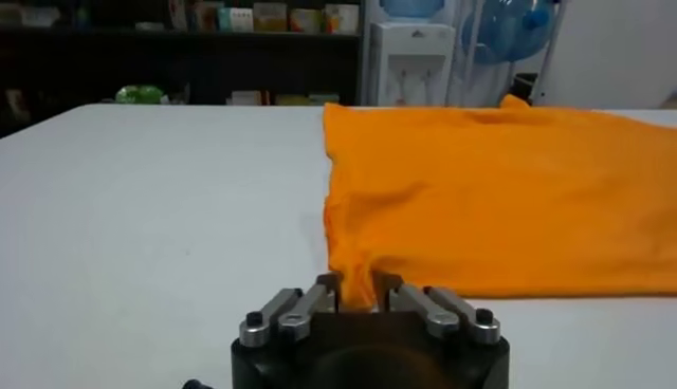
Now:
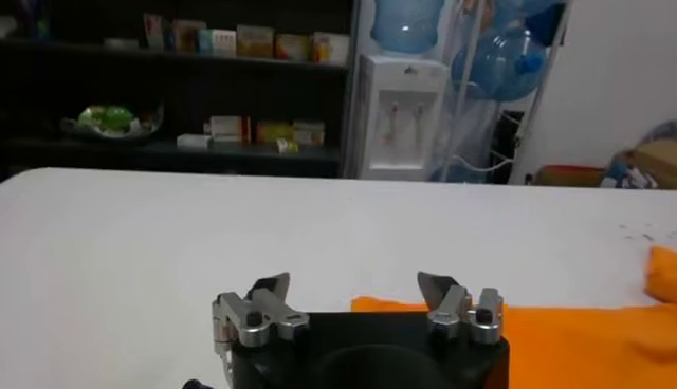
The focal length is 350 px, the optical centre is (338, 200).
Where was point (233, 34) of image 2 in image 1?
[249, 11]
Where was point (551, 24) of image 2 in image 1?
out of view
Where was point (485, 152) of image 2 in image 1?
hidden
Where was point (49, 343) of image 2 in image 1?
[111, 186]
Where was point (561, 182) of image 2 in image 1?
hidden
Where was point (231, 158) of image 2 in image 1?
hidden
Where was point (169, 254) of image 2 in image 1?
[195, 147]
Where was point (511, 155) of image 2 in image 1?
hidden
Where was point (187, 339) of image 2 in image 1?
[208, 186]
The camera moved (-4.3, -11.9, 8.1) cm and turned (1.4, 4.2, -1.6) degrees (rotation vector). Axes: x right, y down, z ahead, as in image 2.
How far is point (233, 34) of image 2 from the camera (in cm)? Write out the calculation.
In image 1: (249, 11)
Lens distortion: small
With the camera's turn undone = (249, 11) rotated by (-1.4, -4.2, 1.6) degrees = (228, 15)
Disparity in y = 15 - 34 = -19 px
Pixels from centre = 15 - 200 = -185 px
Depth = (focal length · move down - pixels from centre · move ahead) / disparity = (350 · (-11.9) - (-185) · 8.1) / (-19) = (-4165 - (-1498.5)) / (-19) = -2666.5 / (-19) = 140.3 cm
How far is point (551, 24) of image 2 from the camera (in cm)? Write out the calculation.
In image 1: out of view, so can't triangulate
Depth by eye ≈ 132.5 cm
